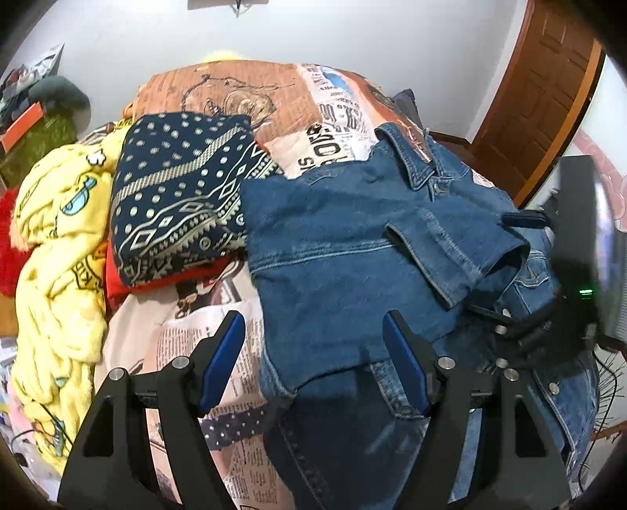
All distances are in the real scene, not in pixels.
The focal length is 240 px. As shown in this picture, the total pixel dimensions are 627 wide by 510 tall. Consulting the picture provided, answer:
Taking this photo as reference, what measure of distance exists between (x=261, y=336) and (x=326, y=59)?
1.480 m

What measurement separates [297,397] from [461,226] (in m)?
0.217

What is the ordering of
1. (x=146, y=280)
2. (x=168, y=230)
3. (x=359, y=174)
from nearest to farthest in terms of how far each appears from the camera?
(x=168, y=230), (x=146, y=280), (x=359, y=174)

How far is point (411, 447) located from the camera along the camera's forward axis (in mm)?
105

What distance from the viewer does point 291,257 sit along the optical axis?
0.211m

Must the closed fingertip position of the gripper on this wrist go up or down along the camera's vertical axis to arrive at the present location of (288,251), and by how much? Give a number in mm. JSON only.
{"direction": "up", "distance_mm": 37}

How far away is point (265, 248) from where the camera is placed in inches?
8.26

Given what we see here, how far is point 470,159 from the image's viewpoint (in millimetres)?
1686

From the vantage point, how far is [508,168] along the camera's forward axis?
141.8 cm

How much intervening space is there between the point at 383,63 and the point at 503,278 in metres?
1.558

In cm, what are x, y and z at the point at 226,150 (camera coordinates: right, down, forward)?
(-10.9, -12.7, 26.6)

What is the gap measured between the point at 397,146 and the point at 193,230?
266 mm

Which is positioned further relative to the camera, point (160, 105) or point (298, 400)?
point (160, 105)

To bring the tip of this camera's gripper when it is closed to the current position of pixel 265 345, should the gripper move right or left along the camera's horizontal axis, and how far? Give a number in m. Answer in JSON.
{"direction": "left", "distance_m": 0.037}

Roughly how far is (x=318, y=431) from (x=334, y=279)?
4.78 inches

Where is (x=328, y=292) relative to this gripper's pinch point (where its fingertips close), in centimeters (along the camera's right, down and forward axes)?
(1.2, -0.3, 6.5)

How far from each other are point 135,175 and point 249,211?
0.449 feet

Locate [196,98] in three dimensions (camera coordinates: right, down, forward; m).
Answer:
(-0.243, -0.320, 0.381)

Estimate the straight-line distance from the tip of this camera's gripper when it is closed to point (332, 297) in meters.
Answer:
0.064

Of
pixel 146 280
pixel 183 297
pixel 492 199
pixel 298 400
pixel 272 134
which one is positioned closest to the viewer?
pixel 298 400

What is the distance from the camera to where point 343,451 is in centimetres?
11.3

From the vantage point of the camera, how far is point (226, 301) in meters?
0.221

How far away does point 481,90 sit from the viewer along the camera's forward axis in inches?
52.45

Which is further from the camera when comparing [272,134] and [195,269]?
[272,134]

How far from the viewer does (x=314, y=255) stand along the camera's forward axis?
0.709 feet

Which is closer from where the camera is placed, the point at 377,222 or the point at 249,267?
the point at 249,267

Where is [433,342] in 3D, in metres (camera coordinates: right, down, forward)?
(0.099, 0.074, 0.173)
